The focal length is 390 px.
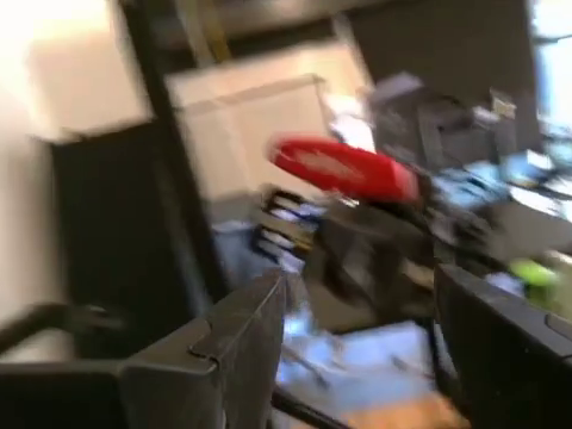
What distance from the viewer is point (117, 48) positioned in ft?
9.272

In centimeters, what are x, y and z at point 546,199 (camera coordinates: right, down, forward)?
(149.0, -8.5, 204.4)

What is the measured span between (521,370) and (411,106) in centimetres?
98.3

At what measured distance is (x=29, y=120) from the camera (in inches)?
106.27

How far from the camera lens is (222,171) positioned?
2.801 meters

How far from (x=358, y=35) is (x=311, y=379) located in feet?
8.366

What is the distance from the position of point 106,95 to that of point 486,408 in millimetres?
3179

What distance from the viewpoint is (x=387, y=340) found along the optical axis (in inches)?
94.55

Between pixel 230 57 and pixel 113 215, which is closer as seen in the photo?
pixel 113 215

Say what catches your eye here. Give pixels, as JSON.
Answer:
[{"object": "red handle", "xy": [343, 168]}]

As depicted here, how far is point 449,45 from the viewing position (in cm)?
296.8

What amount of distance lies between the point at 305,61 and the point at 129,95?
132.1 centimetres

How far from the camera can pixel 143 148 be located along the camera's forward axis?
2.561 m

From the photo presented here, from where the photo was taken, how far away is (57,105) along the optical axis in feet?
9.411

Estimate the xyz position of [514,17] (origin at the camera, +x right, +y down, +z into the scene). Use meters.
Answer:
(1.833, -1.588, 2.893)

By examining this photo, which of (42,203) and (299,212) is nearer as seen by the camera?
(299,212)

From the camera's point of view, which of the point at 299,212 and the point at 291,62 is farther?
the point at 291,62

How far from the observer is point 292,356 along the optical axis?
232.4 centimetres
